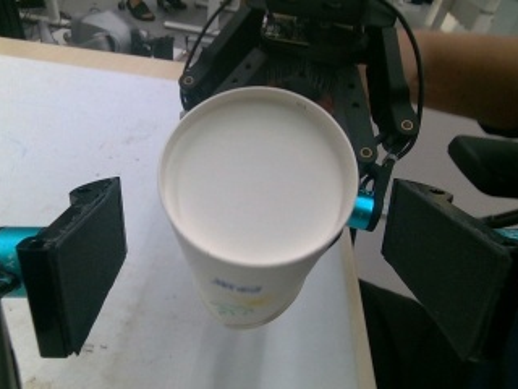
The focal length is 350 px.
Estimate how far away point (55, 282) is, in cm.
7.0
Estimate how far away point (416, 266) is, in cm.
8.9
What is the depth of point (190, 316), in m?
0.23
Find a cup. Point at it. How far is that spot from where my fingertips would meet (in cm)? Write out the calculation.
Where the fingertips would meet: at (253, 217), depth ≈ 11.4 cm
Cup: at (259, 175), depth ≈ 10.2 cm
Forward = object depth − fingertip depth = 10.2 − 11.4 = -1.2 cm
Right of the fingertips ≈ 0.1 cm
Down from the fingertips ≈ -1.3 cm
Total distance = √(forward² + right² + down²) = √((-1.2)² + 0.1² + (-1.3)²) = 1.8 cm
